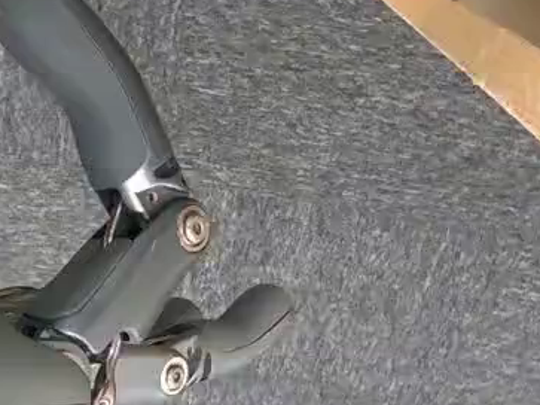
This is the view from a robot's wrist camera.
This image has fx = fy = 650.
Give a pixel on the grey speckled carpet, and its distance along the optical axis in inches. (426, 352), 39.6in
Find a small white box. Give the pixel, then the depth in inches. can't see any small white box
